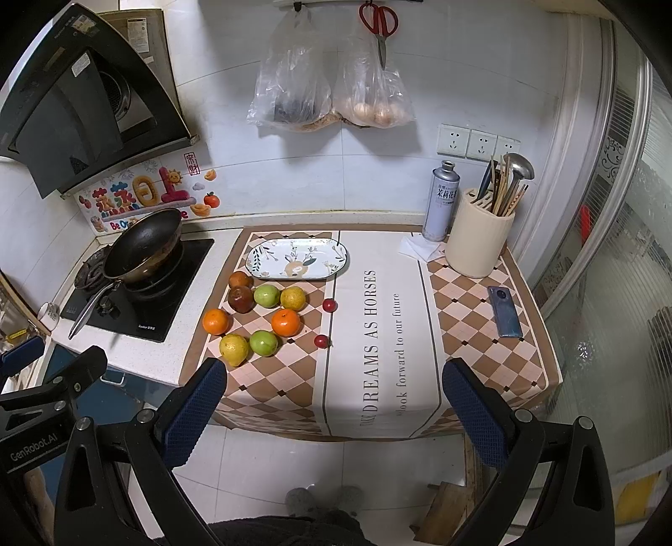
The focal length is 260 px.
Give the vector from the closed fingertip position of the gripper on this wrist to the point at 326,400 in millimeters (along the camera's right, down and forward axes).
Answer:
(-16, 180, 330)

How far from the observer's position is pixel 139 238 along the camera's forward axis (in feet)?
2.295

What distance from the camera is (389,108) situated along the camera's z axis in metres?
0.458

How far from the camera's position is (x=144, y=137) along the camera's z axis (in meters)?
0.491

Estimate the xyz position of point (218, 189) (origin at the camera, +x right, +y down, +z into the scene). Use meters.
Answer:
(-0.379, -0.312, 0.744)

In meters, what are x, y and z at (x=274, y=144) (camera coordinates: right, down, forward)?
(-0.169, -0.391, 0.632)

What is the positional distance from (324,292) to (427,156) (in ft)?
1.558

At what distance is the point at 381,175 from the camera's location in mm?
694

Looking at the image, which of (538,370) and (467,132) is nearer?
(538,370)

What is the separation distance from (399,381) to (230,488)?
106.6 cm

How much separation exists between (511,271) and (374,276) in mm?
428

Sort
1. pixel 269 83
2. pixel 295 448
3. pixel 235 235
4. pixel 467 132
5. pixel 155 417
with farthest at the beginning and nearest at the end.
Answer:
pixel 295 448 > pixel 235 235 > pixel 467 132 > pixel 269 83 > pixel 155 417

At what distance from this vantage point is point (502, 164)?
47.7 cm

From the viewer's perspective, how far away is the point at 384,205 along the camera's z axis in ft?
2.535

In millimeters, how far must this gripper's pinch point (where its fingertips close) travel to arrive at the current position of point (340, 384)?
384

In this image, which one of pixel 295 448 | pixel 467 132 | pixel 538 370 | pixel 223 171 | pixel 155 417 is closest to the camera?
pixel 155 417

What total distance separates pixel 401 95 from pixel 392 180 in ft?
0.945

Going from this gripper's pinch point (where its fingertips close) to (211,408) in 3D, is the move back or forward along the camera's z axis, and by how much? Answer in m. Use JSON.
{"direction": "back", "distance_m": 0.039}

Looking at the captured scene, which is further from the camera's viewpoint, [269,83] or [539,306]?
[539,306]

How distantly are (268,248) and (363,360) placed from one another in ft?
1.402

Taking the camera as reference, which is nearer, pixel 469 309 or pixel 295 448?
pixel 469 309

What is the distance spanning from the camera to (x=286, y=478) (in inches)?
36.56

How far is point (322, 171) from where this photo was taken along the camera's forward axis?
69.4 cm

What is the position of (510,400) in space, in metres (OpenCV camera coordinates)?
(0.396, 0.260, 0.446)

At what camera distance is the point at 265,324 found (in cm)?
58.2

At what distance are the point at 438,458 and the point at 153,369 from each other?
3.932ft

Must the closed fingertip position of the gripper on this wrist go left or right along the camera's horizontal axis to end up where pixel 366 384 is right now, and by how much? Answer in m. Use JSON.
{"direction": "right", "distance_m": 0.059}
